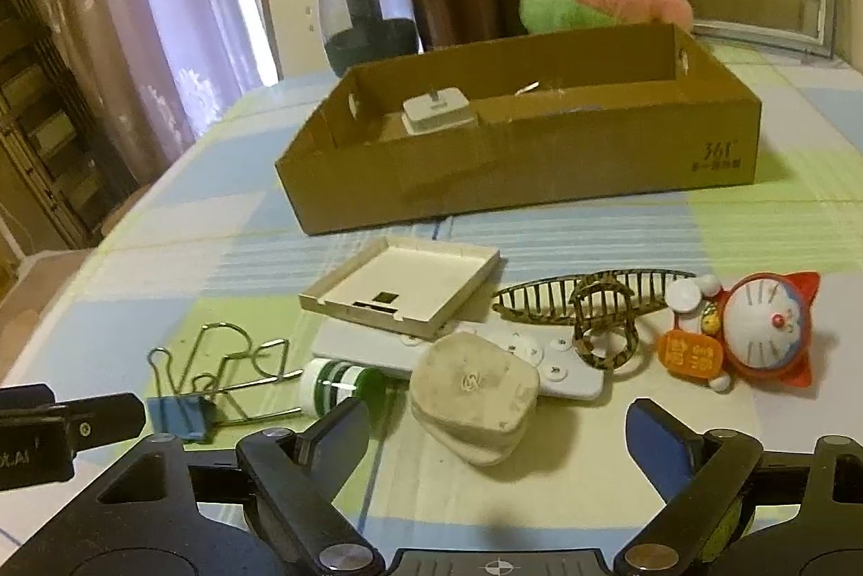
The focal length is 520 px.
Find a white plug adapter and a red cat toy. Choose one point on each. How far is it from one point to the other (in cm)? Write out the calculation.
White plug adapter: pixel (437, 114), depth: about 43.6 cm
Red cat toy: pixel (757, 330), depth: about 19.5 cm
Difference across the image: about 22.9 cm
Depth difference = 43.6 - 19.5 = 24.1 cm
Total distance = sqrt(difference across the image^2 + depth difference^2) = sqrt(22.9^2 + 24.1^2) = 33.2 cm
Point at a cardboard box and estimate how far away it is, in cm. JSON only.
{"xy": [519, 162], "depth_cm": 33.1}
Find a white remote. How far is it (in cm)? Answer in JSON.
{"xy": [554, 357], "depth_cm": 23.9}
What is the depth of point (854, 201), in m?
0.306
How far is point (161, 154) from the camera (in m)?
1.755
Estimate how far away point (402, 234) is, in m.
0.360
